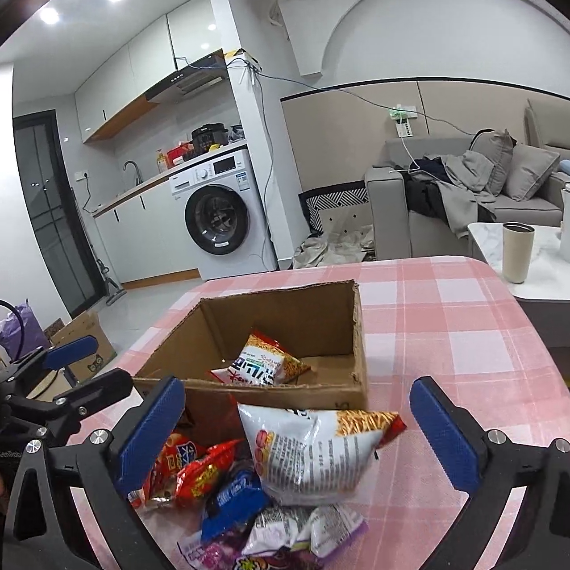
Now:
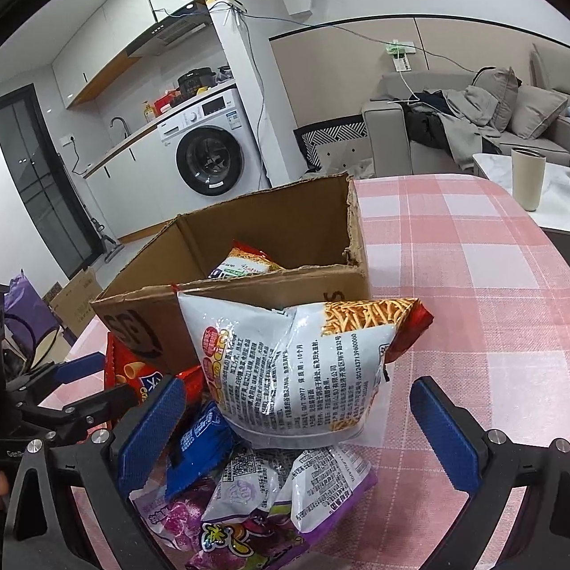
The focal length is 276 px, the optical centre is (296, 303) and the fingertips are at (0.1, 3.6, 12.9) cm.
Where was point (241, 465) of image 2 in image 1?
[270, 516]
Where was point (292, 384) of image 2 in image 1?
[315, 466]
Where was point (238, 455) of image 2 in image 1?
[266, 509]
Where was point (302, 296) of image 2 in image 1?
[320, 403]
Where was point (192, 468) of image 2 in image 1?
[228, 518]
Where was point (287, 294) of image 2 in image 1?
[309, 401]
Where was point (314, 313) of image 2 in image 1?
[330, 420]
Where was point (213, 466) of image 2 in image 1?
[247, 517]
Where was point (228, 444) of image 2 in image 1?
[260, 502]
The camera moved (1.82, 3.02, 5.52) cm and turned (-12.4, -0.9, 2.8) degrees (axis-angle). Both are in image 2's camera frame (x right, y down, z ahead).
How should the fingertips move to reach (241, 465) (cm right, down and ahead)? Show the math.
Same point in image 1: (270, 516)
Lens distortion: too large to triangulate
Depth by eye ≈ 12.1 cm
Right of the camera ≈ -2.8 cm
Down from the camera ≈ 8.3 cm
Offset = (right, down, depth) - fingertips = (-2.8, 8.3, 12.1) - (0.1, 3.6, 12.9) = (-2.9, 4.7, -0.8) cm
Is that point where the fingertips would close? no
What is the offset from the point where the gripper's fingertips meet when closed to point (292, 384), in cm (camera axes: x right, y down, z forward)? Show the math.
Same point in image 1: (315, 466)
Lens distortion: too large to triangulate
Depth by eye ≈ 9.9 cm
Right of the camera = (x - centre x) · depth / focal length = (292 - 296) · 9.9 / 276 = -0.1 cm
Down from the camera = (y - centre y) · depth / focal length = (384 - 303) · 9.9 / 276 = 2.9 cm
Offset = (right, down, depth) - fingertips = (-0.1, 2.9, 9.9) - (0.1, 3.6, 12.9) = (-0.2, -0.7, -3.0) cm
Is that point where the fingertips would close? maybe
